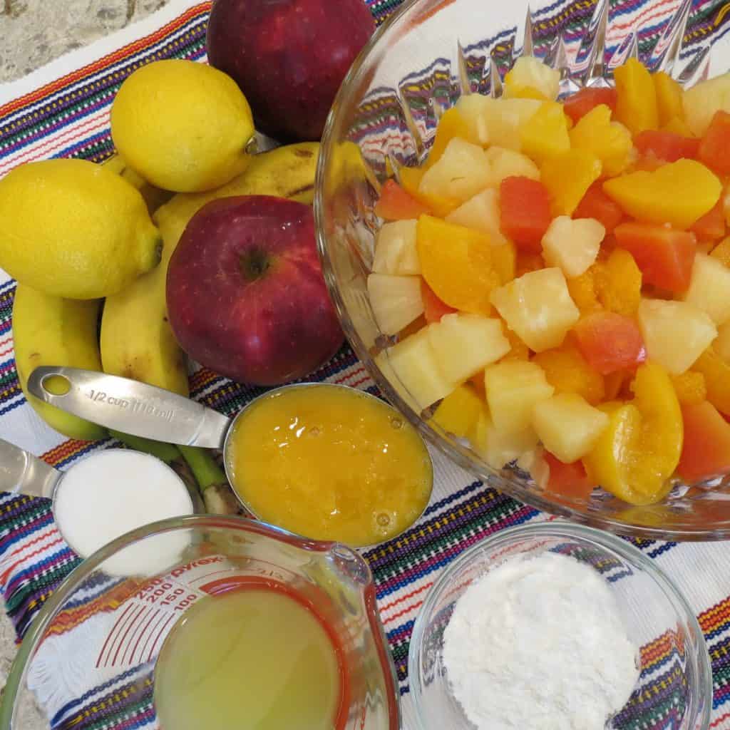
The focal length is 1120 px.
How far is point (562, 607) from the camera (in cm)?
45.6
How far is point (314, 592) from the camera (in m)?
0.435
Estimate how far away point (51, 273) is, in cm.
44.3
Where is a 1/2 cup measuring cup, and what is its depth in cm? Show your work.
Pixel: (279, 448)
Endpoints: (31, 378), (430, 492)
Size in the image = √((430 − 31)² + (492 − 378)²) = 415 px
Actual size ≈ 17.5 cm
Depth = focal length × actual size / size in the image = 1120 × 17.5 / 415 = 47.2 cm
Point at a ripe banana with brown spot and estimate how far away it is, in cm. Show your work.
Pixel: (145, 298)
Endpoints: (110, 372), (289, 145)
Size in the image = √((289 − 110)² + (372 − 145)²) = 289 px
Actual size ≈ 12.5 cm
Depth = focal length × actual size / size in the image = 1120 × 12.5 / 289 = 48.4 cm
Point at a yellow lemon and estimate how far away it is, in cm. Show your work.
Pixel: (182, 125)
Endpoints: (117, 93), (247, 157)
Size in the image = √((247 − 117)² + (157 − 93)²) = 145 px
Actual size ≈ 5.8 cm
Depth = focal length × actual size / size in the image = 1120 × 5.8 / 145 = 44.8 cm
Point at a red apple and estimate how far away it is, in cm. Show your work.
Pixel: (252, 291)
Endpoints: (222, 199), (281, 383)
Size in the image = √((281 − 222)² + (383 − 199)²) = 193 px
Actual size ≈ 7.7 cm
Depth = focal length × actual size / size in the image = 1120 × 7.7 / 193 = 44.7 cm
